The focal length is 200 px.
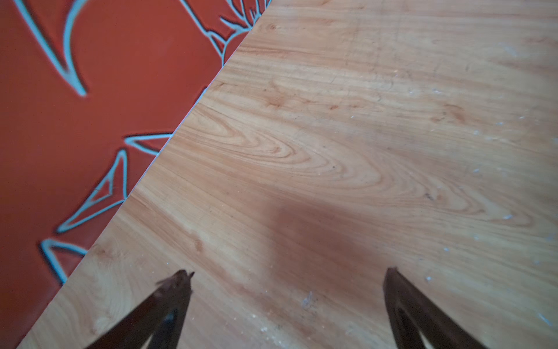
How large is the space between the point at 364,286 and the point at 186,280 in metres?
0.12

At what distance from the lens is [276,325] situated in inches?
5.68

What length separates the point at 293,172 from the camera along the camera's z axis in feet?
0.64

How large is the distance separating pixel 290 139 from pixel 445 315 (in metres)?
0.17

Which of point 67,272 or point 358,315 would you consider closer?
point 358,315

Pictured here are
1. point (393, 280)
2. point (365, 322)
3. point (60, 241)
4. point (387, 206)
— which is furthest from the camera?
point (60, 241)

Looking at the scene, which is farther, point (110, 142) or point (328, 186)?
point (110, 142)

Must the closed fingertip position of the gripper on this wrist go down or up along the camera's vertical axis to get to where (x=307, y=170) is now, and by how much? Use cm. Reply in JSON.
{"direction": "up", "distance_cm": 4.8}

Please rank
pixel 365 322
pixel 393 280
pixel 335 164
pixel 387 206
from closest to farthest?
pixel 393 280
pixel 365 322
pixel 387 206
pixel 335 164

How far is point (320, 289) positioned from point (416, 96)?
7.79 inches

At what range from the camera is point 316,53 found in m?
0.26

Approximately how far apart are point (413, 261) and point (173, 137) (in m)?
0.28

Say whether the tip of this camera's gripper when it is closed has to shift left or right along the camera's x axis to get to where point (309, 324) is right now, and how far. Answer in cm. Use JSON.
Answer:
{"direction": "right", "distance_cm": 1.9}

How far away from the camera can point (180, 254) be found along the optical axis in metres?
0.18

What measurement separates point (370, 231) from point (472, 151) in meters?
0.11

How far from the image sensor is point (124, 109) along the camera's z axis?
246 millimetres

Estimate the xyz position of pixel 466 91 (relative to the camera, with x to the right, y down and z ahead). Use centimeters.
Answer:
(18.1, -7.1, 19.4)

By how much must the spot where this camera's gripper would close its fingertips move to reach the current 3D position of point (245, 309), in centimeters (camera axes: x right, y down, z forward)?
(-2.9, 5.2, 5.8)

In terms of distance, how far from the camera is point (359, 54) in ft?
0.81

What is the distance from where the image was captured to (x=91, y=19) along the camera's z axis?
199 millimetres

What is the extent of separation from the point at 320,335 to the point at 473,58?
0.953 feet

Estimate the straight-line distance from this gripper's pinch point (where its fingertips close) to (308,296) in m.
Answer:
0.07

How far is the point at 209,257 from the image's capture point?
0.577 ft

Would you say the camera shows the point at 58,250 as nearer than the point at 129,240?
No

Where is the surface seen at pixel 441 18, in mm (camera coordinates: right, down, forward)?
(197, -174, 243)

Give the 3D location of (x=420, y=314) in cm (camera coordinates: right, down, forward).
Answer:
(4.8, 4.9, 6.9)

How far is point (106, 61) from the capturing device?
0.720 ft
